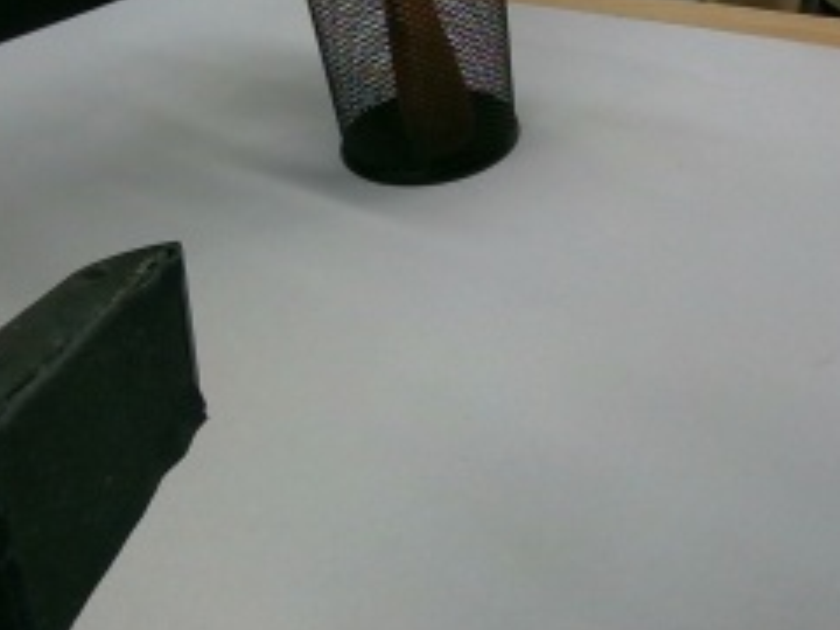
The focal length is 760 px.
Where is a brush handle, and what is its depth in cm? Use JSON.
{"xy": [432, 99], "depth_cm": 30.5}
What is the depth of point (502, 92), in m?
0.325
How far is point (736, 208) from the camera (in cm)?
28.5
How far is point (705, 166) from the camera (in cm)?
31.2
